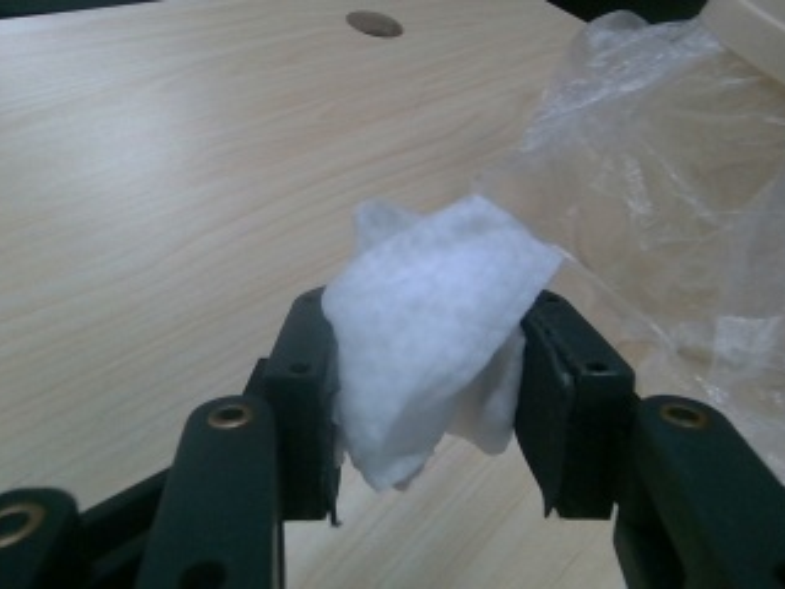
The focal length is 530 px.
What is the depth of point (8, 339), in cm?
19.7
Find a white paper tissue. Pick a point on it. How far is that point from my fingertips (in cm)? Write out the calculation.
Where the fingertips would meet: pixel (421, 330), depth ≈ 11.4 cm
White paper tissue: pixel (428, 300), depth ≈ 8.6 cm
Ahead = object depth - fingertip depth = 8.6 - 11.4 = -2.8 cm
Right of the fingertips ≈ -0.1 cm
Down from the fingertips ≈ -0.7 cm
Distance = √(ahead² + right² + down²) = √((-2.8)² + (-0.1)² + (-0.7)²) = 2.9 cm
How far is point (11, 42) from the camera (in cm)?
32.4
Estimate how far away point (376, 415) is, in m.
0.08
